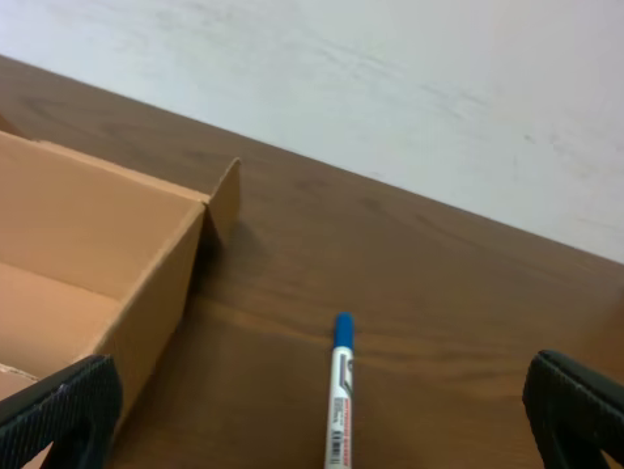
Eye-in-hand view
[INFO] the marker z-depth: 25.3 cm
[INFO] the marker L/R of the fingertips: right
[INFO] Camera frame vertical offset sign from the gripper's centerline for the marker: down
